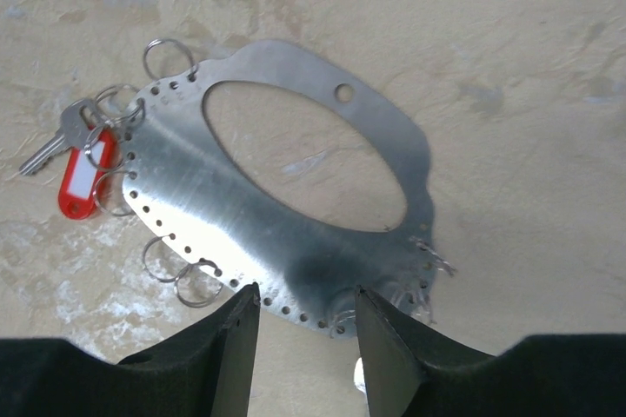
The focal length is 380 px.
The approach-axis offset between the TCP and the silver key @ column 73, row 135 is 7.5 cm.
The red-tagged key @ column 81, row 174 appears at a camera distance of 18.7 cm.
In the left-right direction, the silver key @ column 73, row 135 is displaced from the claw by 11.8 cm left.
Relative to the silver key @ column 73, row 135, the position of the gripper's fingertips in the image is lower.
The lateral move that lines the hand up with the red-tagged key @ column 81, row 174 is 11.3 cm left.
